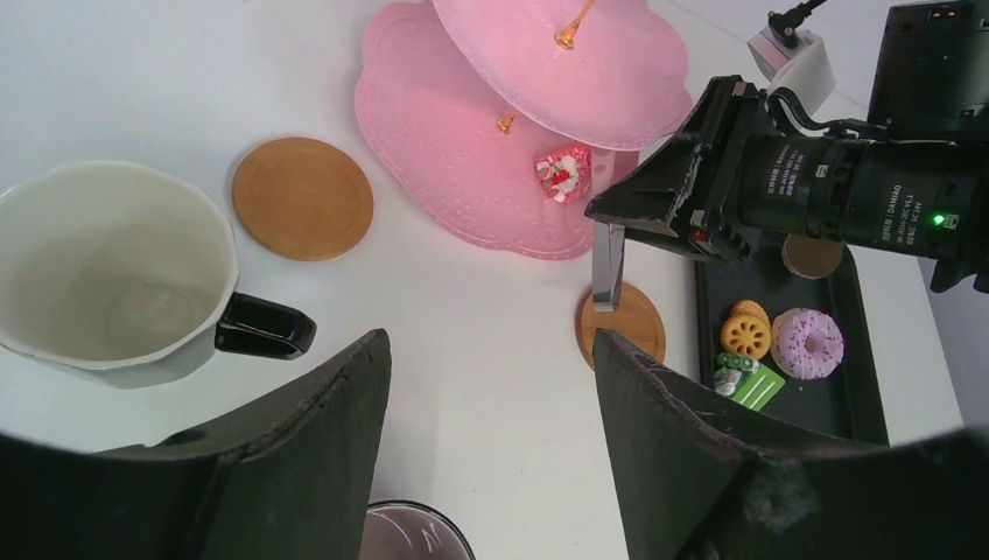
Operator: which way do i move the gripper sideways to get away from the pale-lined mug near (111, 280)?
Robot: right
Operator: Is the robot hand farther right than the red-and-white pastry near (562, 173)?
Robot: no
Operator: To put the pale-lined mug near (111, 280) at the red-and-white pastry near (562, 173), which way in the frame must it move? Answer with up or down.
Robot: up
Operator: Toward the pale-lined mug near (111, 280): does the red-and-white pastry near (562, 173) go closer to the camera or farther from the camera?
Robot: closer
